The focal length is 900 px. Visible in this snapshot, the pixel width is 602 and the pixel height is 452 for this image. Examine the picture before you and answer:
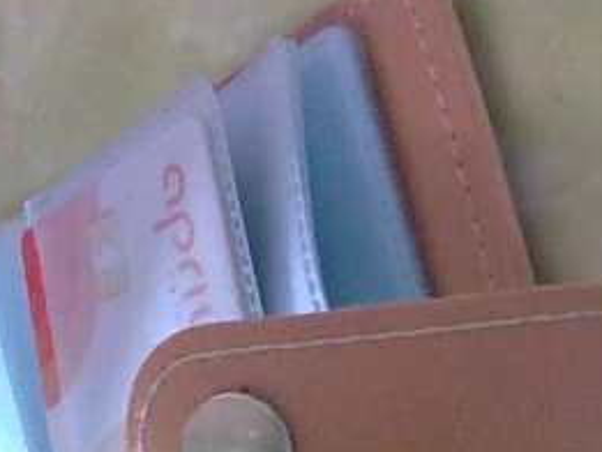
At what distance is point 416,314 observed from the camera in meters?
0.070

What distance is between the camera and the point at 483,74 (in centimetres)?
9.5

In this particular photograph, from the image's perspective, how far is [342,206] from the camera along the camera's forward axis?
95 millimetres

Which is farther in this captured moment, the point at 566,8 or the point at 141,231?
the point at 141,231

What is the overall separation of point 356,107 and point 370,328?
0.032 metres

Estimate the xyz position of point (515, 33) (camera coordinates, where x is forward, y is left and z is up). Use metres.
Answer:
(0.092, -0.023, 0.020)

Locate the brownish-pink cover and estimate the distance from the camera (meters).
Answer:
(420,121), 0.092 meters

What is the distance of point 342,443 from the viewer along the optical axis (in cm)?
7.0

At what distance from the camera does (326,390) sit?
0.070 m

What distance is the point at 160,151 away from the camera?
109 mm

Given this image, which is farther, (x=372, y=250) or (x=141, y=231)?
(x=141, y=231)

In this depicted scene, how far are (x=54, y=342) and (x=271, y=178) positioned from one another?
5.1 centimetres

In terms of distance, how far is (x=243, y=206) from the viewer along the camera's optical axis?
0.329 feet

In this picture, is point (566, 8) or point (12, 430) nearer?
point (566, 8)

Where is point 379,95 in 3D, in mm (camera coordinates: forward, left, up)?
(96, -9, 14)

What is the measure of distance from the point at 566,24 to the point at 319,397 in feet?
0.149

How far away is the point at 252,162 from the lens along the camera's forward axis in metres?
0.100

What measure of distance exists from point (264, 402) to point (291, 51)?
4.3 centimetres
